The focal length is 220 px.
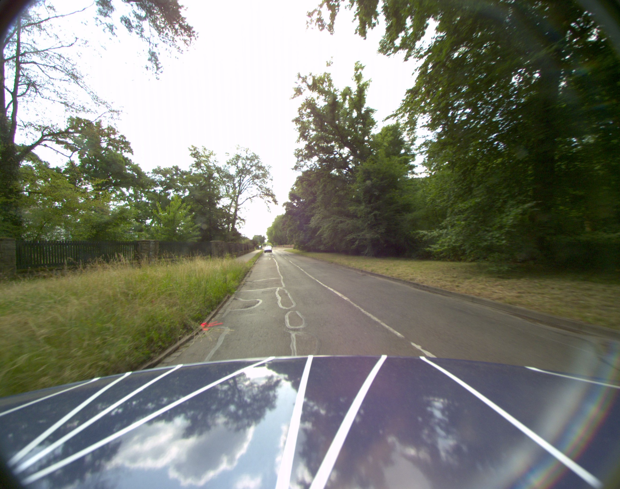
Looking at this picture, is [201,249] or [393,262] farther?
[201,249]

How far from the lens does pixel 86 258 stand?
39.2 ft

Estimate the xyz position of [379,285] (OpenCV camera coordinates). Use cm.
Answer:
(291, 163, 930)

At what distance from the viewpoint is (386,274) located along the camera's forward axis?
11010 mm

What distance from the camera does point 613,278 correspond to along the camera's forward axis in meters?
7.29

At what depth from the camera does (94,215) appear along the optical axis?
1531cm

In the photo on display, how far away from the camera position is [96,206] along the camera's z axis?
1510 cm

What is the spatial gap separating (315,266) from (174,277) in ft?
34.5

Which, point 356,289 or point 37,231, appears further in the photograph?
point 37,231

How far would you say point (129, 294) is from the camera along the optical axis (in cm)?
499

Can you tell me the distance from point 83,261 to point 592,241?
26949 millimetres

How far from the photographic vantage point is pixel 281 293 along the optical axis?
7.77m

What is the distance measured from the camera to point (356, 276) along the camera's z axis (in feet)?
39.1

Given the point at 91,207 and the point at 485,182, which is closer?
the point at 485,182

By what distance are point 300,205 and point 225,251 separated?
55.4ft

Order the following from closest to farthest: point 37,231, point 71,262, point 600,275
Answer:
1. point 600,275
2. point 71,262
3. point 37,231

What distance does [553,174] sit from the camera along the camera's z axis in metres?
8.96

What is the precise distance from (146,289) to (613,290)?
12.0 m

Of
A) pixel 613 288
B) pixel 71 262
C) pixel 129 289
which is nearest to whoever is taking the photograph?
pixel 129 289

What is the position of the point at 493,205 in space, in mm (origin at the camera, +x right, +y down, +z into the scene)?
(6872, -1545, 8202)

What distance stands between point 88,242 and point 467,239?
21121mm

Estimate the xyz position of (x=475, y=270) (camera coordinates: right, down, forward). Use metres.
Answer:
(7.57, 1.10, 10.02)

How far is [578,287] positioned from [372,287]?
18.6 ft
